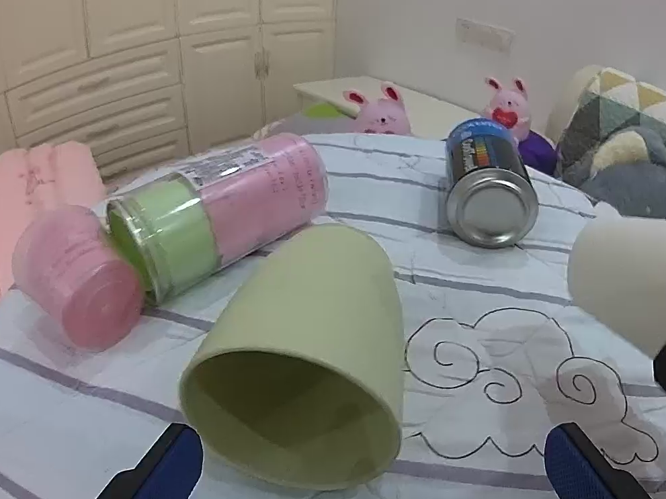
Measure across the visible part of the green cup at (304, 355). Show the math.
Actual size ~ 6.9 cm
Edges: (198, 349), (405, 362)
Apparent size = sqrt((405 - 198)**2 + (362 - 349)**2) = 207 px
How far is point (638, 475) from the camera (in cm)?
15.6
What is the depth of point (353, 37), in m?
1.674
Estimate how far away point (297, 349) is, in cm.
11.2
